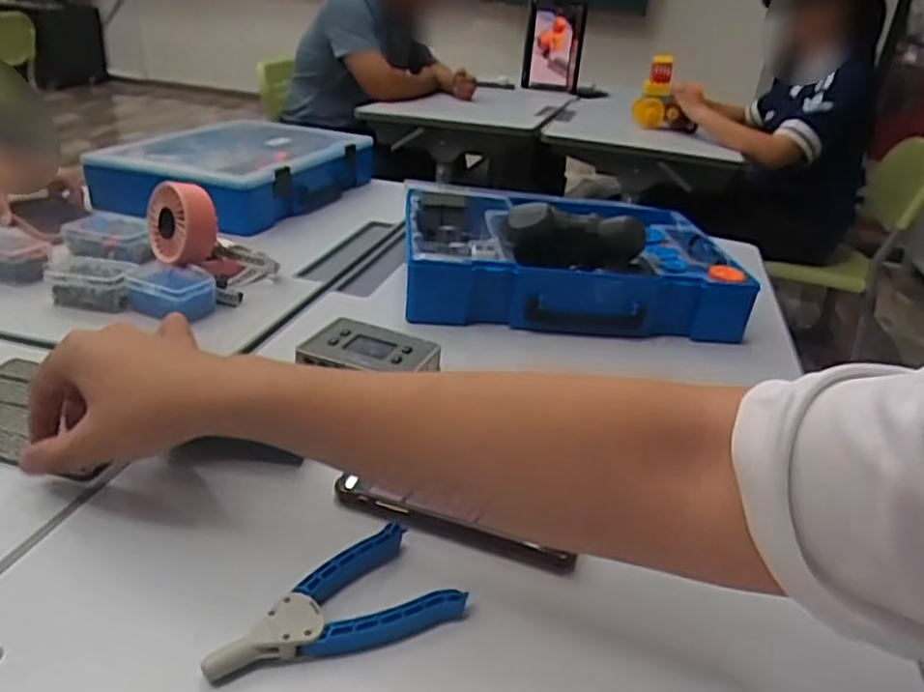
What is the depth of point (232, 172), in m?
1.006
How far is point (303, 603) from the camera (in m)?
0.357
